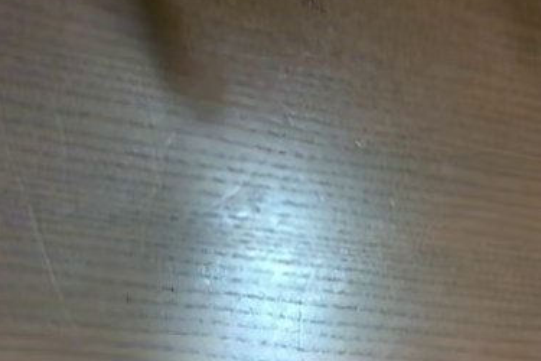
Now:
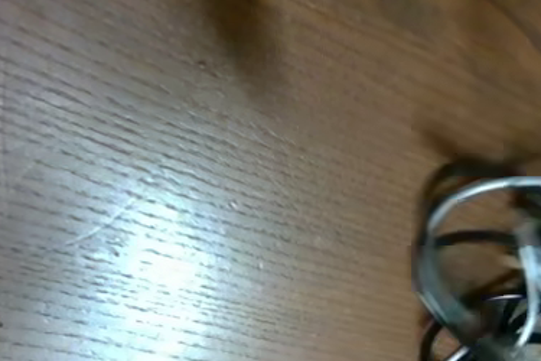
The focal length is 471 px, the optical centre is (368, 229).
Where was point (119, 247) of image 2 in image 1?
[259, 203]
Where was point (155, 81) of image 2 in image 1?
[268, 29]
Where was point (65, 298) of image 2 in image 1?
[220, 258]
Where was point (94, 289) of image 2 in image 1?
[243, 247]
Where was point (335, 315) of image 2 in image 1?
[471, 246]
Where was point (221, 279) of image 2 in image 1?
[355, 222]
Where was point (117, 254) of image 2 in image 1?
[258, 210]
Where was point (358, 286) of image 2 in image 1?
[491, 212]
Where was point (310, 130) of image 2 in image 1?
[424, 50]
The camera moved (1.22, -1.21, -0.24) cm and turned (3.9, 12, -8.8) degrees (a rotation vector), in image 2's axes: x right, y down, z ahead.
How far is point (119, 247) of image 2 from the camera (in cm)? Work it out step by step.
In image 1: (259, 203)
Lens distortion: small
Without the rotation = (259, 203) rotated by (-3.9, -12, 8.8) degrees = (152, 209)
Disparity in y = 209 - 247 = -38 px
Pixels from centre = 209 - 229 = -20 px
Depth = (focal length * move down - pixels from centre * move ahead) / disparity = (471 * (-1.21) - (-20) * (-0.24)) / (-38) = (-569.91 - 4.8) / (-38) = -574.71 / (-38) = 15.1 cm
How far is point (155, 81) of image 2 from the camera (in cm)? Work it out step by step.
In image 1: (268, 29)
Lens distortion: small
Without the rotation = (268, 29) rotated by (-3.9, -12, 8.8) degrees = (195, 34)
Disparity in y = 34 - 81 = -47 px
Pixels from centre = 34 - 229 = -195 px
Depth = (focal length * move down - pixels from centre * move ahead) / disparity = (471 * (-1.21) - (-195) * (-0.24)) / (-47) = (-569.91 - 46.8) / (-47) = -616.71 / (-47) = 13.1 cm
